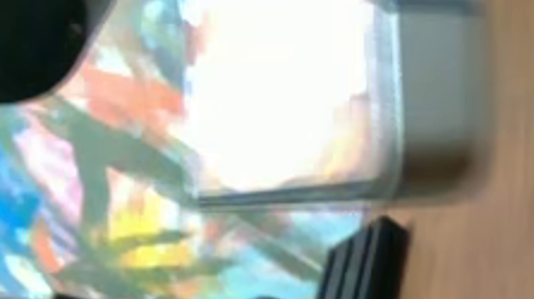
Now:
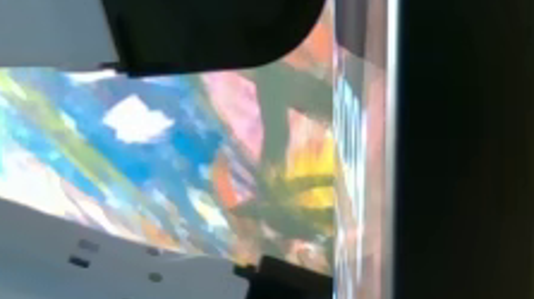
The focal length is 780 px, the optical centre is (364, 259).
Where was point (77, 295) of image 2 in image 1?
out of view
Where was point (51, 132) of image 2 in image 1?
out of view
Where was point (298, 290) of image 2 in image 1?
out of view
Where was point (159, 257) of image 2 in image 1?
out of view
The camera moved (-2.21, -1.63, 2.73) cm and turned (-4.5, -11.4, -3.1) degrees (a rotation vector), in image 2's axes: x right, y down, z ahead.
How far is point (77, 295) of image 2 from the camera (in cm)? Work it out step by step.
Same point in image 1: out of view, so can't triangulate
Depth ≈ 29.2 cm
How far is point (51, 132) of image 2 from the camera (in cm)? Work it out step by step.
Same point in image 1: out of view, so can't triangulate
Depth ≈ 138.7 cm
